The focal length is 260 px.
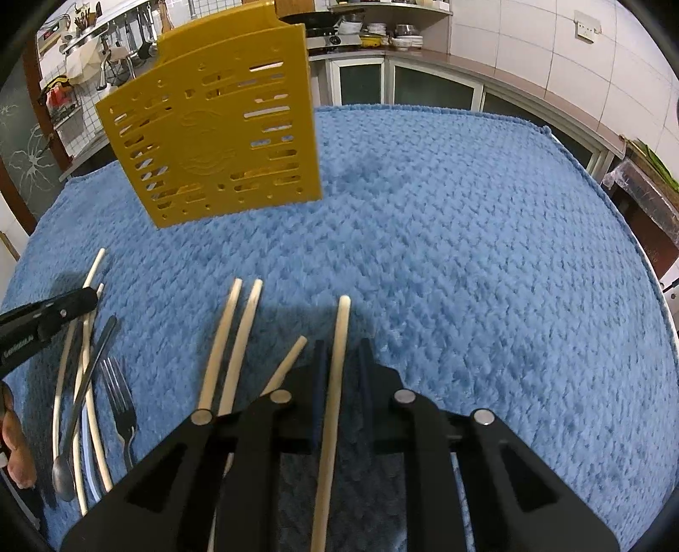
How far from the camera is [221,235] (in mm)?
177

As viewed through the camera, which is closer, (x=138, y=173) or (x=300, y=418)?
(x=300, y=418)

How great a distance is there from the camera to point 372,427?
60 mm

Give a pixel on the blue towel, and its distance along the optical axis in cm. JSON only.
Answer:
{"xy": [467, 255], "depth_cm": 15.8}

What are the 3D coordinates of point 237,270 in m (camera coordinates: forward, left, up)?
(0.158, 0.065, 0.005)

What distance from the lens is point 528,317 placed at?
12.9 cm

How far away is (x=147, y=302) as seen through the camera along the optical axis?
0.483ft

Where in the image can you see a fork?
[121,399]

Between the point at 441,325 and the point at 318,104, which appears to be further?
the point at 318,104

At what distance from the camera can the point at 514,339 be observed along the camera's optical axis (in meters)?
0.123

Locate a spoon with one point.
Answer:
(63, 480)

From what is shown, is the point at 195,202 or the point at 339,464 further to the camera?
the point at 195,202

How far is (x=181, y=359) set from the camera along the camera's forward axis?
125 mm

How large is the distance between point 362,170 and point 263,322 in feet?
0.506

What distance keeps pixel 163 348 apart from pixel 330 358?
10.3cm

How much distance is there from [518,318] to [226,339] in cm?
16.6

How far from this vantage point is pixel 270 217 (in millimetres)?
185

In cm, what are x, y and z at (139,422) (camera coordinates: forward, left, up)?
(10.1, 11.7, -8.4)

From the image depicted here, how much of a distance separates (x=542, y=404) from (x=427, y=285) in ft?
0.332

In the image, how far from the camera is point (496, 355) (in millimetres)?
119
